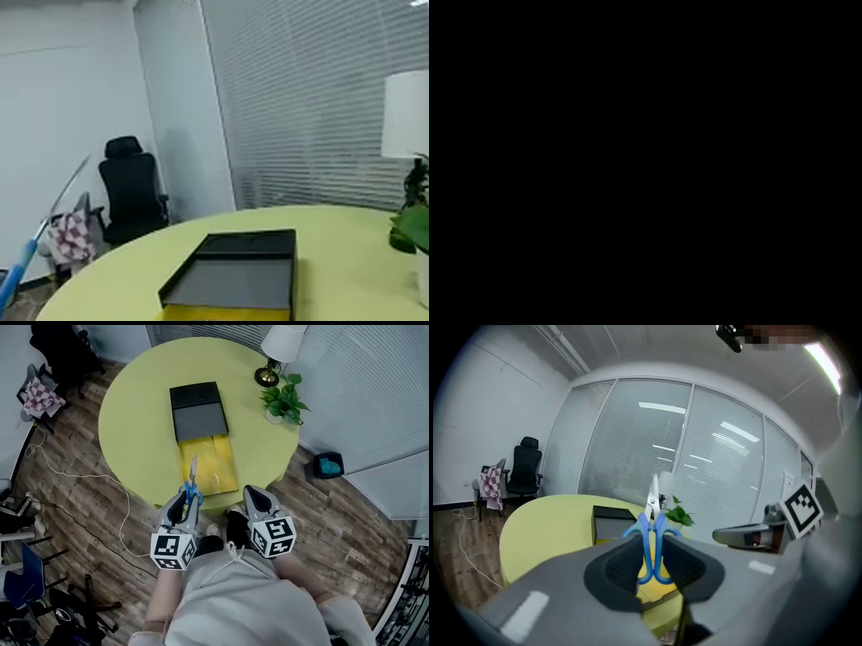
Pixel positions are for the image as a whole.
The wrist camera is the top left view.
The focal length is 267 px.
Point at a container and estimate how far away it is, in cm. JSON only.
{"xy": [234, 275], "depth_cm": 44.0}
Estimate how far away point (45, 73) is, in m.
2.055
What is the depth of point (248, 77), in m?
1.203
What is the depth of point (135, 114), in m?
2.449
